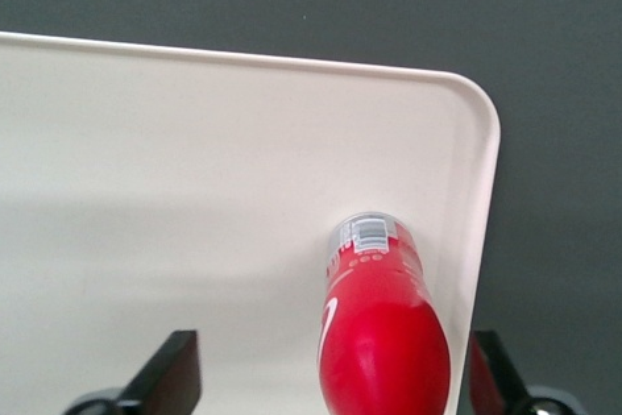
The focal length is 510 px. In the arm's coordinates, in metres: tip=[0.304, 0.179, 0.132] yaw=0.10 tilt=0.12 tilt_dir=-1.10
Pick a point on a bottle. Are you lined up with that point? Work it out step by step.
Bottle: at (385, 365)
Spot straight below the gripper: (333, 203)
Gap right in the image ≈ 0.017 m
Gap up in the image ≈ -0.008 m
Image right, in the arm's axes = (cos(yaw), sin(yaw)) = (cos(0.10), sin(0.10)) = (0.995, 0.100)
Image up, in the arm's axes = (-sin(yaw), cos(yaw)) = (-0.100, 0.995)
Move = gap right · image right + gap up · image up = 0.017 · (0.995, 0.100) + (-0.008) · (-0.100, 0.995) = (0.018, -0.006) m
New position = tip + move = (0.304, 0.179) + (0.018, -0.006) = (0.322, 0.173) m
Length of the move = √(0.018² + (-0.006)²) = 0.019 m
Lined up (within 0.02 m)? 0.019 < 0.02, so yes
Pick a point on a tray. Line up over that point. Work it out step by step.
Tray: at (133, 194)
Spot straight below the gripper: (333, 203)
Gap right in the image ≈ -0.113 m
Gap up in the image ≈ 0.010 m
Image right, in the arm's axes = (cos(yaw), sin(yaw)) = (cos(0.10), sin(0.10)) = (0.995, 0.100)
Image up, in the arm's axes = (-sin(yaw), cos(yaw)) = (-0.100, 0.995)
Move = gap right · image right + gap up · image up = -0.113 · (0.995, 0.100) + 0.010 · (-0.100, 0.995) = (-0.113, -0.001) m
New position = tip + move = (0.304, 0.179) + (-0.113, -0.001) = (0.191, 0.178) m
Length of the move = √((-0.113)² + (-0.001)²) = 0.113 m
Lined up before the move (within 0.02 m)? 0.113 ≥ 0.02, so no
